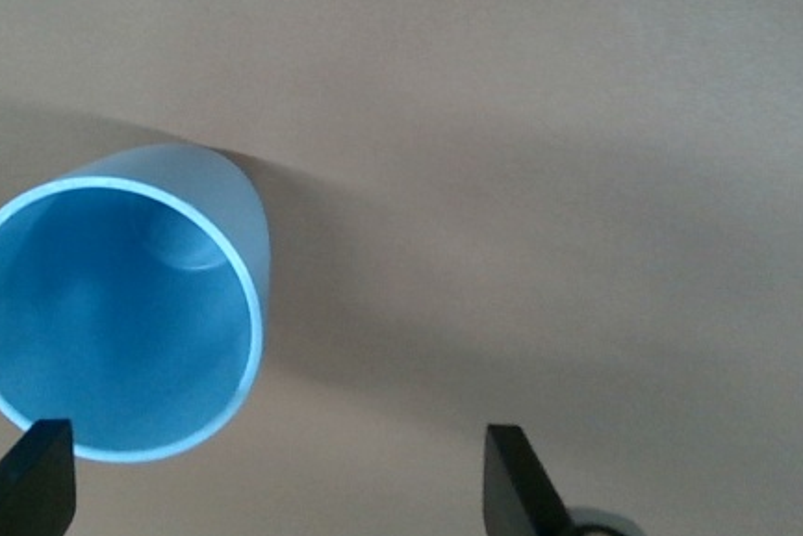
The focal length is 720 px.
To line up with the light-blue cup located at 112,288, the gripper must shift left.
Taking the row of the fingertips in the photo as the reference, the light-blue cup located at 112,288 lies above it.
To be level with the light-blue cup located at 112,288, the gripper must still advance 94 mm.
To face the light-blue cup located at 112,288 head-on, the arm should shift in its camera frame up.
